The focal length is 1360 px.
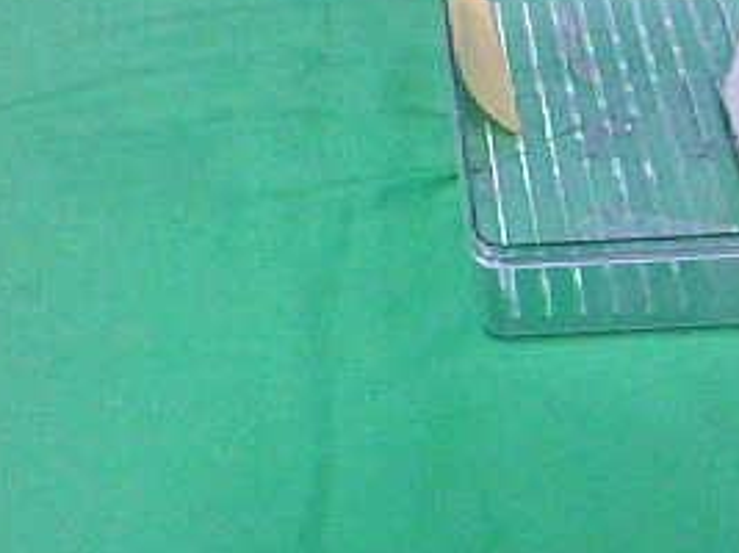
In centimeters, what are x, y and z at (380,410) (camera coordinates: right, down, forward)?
(0.3, 4.2, 42.9)

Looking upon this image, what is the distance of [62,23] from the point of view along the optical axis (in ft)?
1.82

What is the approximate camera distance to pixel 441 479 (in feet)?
1.35

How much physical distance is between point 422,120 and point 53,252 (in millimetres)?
144

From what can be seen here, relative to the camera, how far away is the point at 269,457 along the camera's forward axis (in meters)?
0.42

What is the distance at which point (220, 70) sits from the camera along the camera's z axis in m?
0.53

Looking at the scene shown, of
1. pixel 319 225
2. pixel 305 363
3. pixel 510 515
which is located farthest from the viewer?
pixel 319 225

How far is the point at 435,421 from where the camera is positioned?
0.42 meters

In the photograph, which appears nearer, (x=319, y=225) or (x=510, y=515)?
(x=510, y=515)

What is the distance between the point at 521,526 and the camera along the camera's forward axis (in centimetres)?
40.1

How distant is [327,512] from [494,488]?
50mm

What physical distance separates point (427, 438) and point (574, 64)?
0.592 ft

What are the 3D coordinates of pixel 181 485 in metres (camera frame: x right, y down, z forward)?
(-0.057, 0.064, 0.413)

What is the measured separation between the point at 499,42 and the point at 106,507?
0.712ft

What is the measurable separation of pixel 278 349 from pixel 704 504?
142mm

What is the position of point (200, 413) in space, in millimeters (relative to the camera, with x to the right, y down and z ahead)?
(-53, 43, 430)

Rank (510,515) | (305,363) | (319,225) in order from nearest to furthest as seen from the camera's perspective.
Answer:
(510,515)
(305,363)
(319,225)

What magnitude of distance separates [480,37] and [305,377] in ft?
0.46

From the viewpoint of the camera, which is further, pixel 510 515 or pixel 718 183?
pixel 718 183

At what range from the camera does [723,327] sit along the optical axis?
17.55 inches

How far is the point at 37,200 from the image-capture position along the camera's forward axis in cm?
49.2

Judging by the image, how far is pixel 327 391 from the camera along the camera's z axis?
43.4 centimetres
